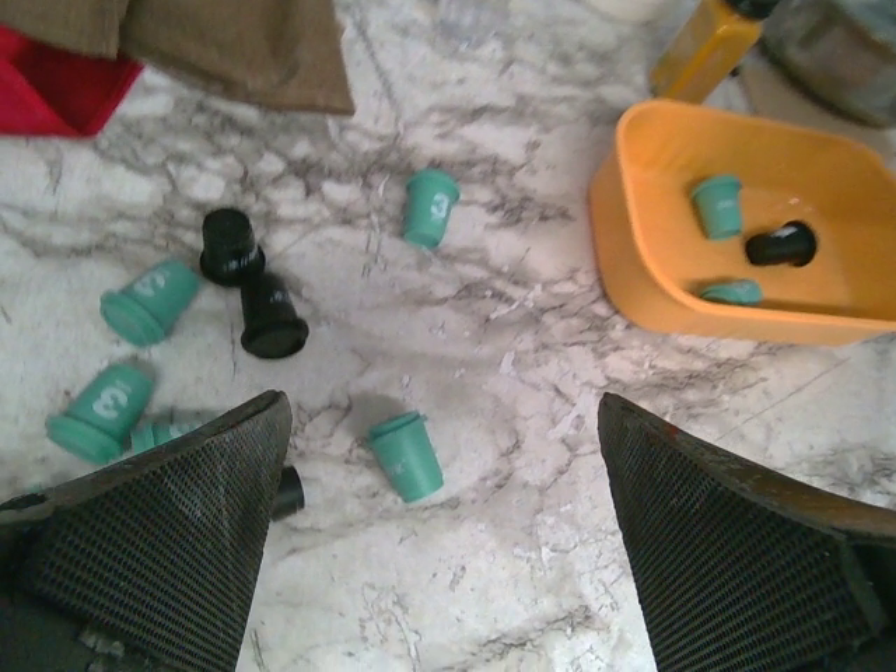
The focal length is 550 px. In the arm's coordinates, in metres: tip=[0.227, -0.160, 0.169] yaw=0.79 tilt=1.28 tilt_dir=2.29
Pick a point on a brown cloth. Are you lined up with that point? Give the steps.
Brown cloth: at (266, 52)
Spot straight below the gripper: (359, 485)
Gap right in the image ≈ -0.083 m
Gap up in the image ≈ 0.275 m
Image right, in the arm's axes = (cos(yaw), sin(yaw)) = (cos(0.79), sin(0.79)) = (0.704, 0.710)
Image up, in the arm's axes = (-sin(yaw), cos(yaw)) = (-0.710, 0.704)
Move = gap right * image right + gap up * image up = -0.083 * (0.704, 0.710) + 0.275 * (-0.710, 0.704) = (-0.254, 0.135) m
Target = tip + move = (0.227, -0.160) + (-0.254, 0.135) = (-0.027, -0.025) m
Length of the move = sqrt((-0.254)^2 + 0.135^2) = 0.288 m
Lined up (within 0.02 m)? 0.288 >= 0.02, so no
